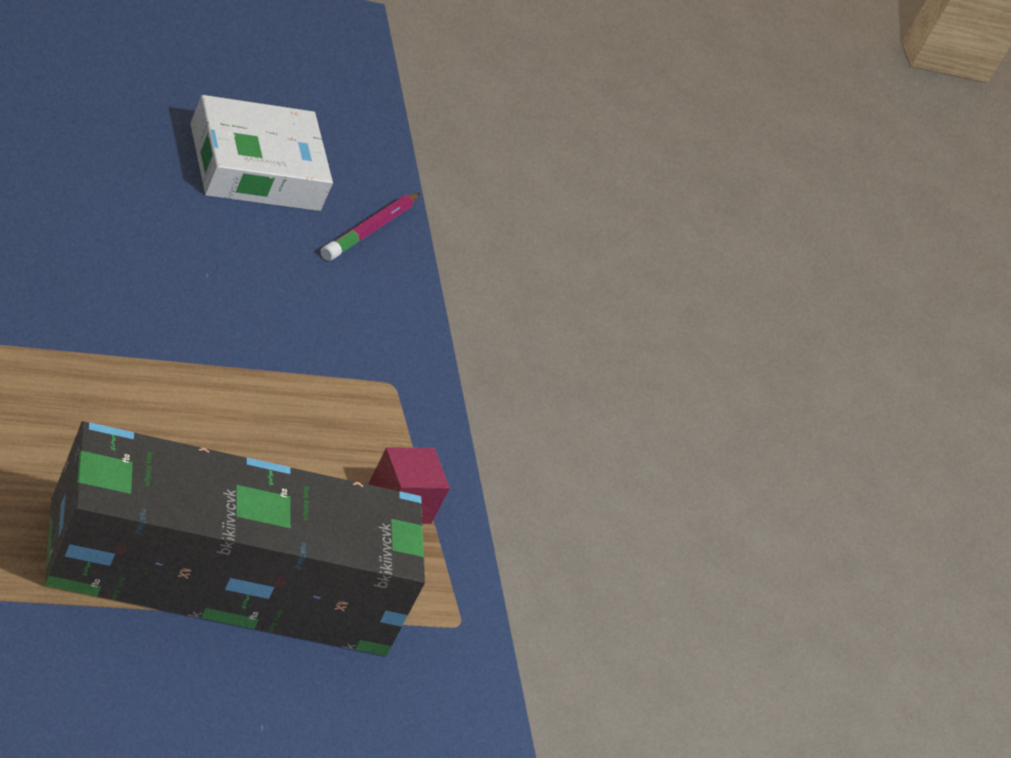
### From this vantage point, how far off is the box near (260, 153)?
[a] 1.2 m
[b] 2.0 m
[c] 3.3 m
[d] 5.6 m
[b]

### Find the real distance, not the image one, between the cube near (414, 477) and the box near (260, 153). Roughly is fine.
0.3 m

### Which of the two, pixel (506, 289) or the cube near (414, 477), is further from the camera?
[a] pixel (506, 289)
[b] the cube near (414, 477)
[a]

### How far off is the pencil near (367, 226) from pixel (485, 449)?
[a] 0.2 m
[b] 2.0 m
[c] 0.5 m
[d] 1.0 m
[d]

